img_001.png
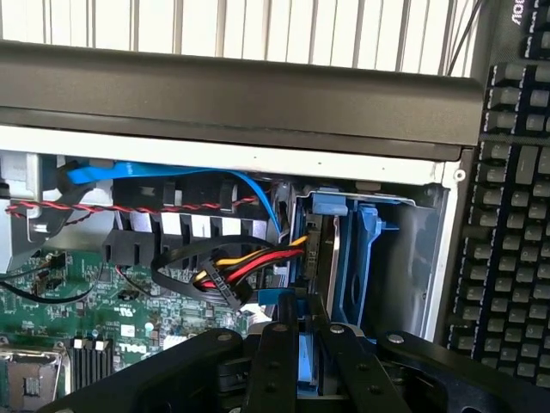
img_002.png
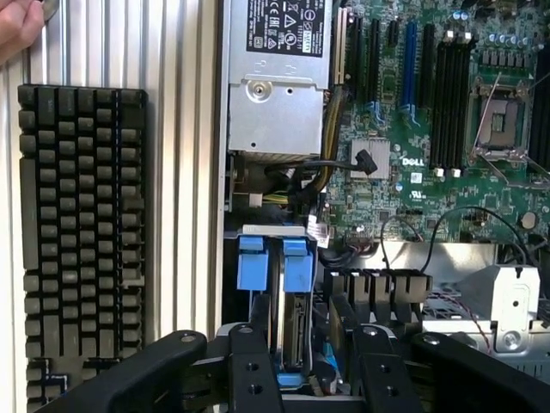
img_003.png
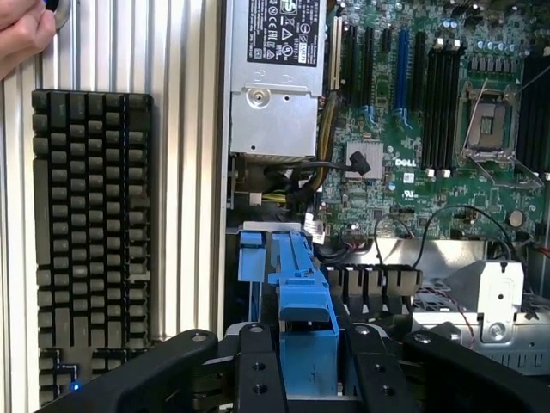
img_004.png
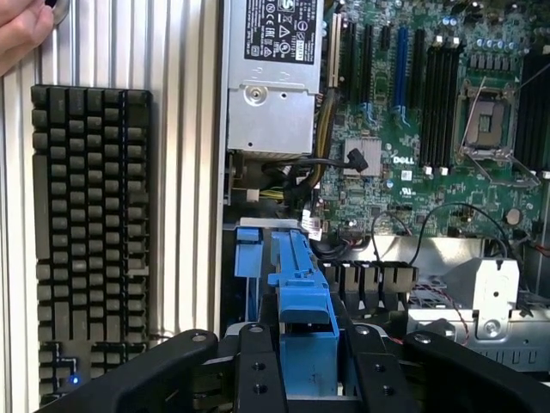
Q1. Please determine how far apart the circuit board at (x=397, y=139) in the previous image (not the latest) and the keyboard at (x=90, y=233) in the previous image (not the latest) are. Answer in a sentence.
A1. I get 37.1 cm.

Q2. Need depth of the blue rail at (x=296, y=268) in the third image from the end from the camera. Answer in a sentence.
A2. The blue rail at (x=296, y=268) in the third image from the end sits about 24.5 cm away.

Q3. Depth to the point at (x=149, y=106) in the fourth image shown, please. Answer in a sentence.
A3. I'd say 37.9 cm.

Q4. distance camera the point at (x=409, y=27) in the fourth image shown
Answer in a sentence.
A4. The point at (x=409, y=27) in the fourth image shown sits about 39.6 cm away.

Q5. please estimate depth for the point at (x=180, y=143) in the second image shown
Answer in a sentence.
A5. The point at (x=180, y=143) in the second image shown sits about 38.2 cm away.

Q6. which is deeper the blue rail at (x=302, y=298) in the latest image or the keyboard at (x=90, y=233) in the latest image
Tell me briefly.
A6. the keyboard

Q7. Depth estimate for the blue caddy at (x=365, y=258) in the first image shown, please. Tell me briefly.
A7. Close to 19.4 cm.

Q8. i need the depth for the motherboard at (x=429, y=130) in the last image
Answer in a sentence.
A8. The camera is 41.0 cm from the motherboard at (x=429, y=130) in the last image.

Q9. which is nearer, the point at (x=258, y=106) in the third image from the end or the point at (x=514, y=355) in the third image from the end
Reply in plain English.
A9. Should be the point at (x=258, y=106) in the third image from the end.

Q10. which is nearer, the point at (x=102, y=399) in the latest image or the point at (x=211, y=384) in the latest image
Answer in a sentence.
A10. I'd say the point at (x=102, y=399) in the latest image.

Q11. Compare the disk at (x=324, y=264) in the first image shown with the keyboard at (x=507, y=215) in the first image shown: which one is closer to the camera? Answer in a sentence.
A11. The disk is closer.

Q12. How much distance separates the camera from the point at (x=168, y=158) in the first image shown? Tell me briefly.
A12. 15.0 cm.

